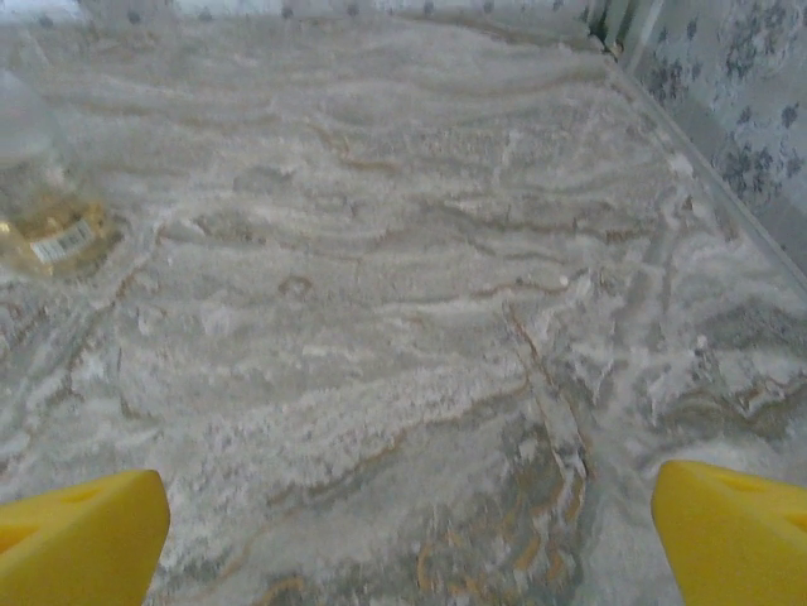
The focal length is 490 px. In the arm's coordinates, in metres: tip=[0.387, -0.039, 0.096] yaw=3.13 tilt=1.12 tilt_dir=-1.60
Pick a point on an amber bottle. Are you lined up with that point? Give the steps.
Amber bottle: pixel (51, 234)
Going straight down, the gripper lands at: (401, 574)
Error right in the image: about -0.146 m
Error up in the image: about 0.122 m
Image right, in the arm's axes = (cos(yaw), sin(yaw)) = (cos(3.13), sin(3.13)) = (-1.000, 0.012)
Image up, in the arm's axes = (-sin(yaw), cos(yaw)) = (-0.012, -1.000)
Move = error right * image right + error up * image up = -0.146 * (-1.000, 0.012) + 0.122 * (-0.012, -1.000) = (0.145, -0.124) m
Goal = tip + move = (0.387, -0.039) + (0.145, -0.124) = (0.532, -0.163) m
Length of the move = sqrt(0.145^2 + (-0.124)^2) = 0.191 m
Lined up (within 0.02 m)? 0.191 >= 0.02, so no
